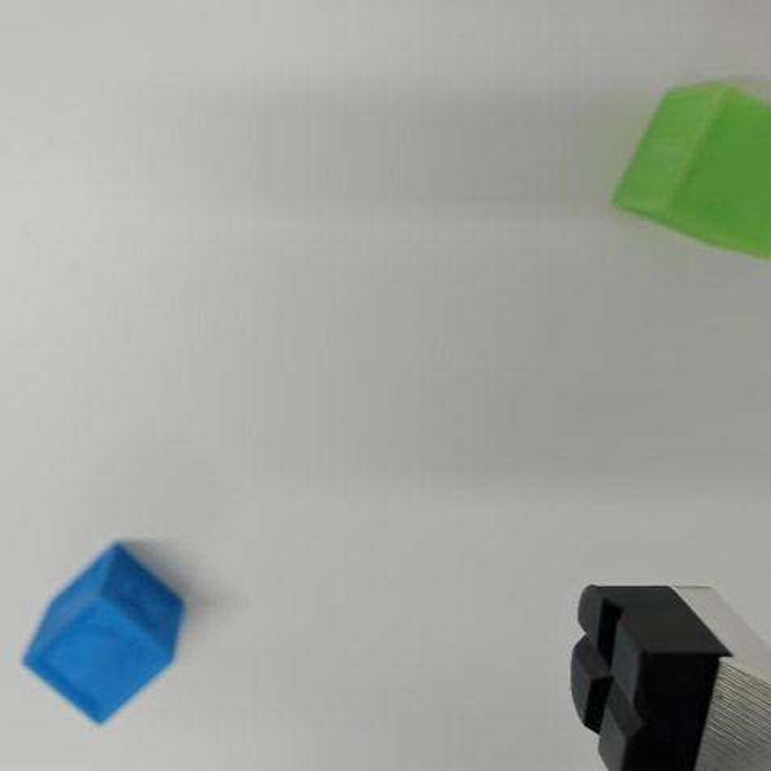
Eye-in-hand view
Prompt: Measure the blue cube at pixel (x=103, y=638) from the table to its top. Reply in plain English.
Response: It's 2.0 in tall.

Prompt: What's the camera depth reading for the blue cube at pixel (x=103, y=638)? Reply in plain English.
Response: Somewhere near 15.8 in.

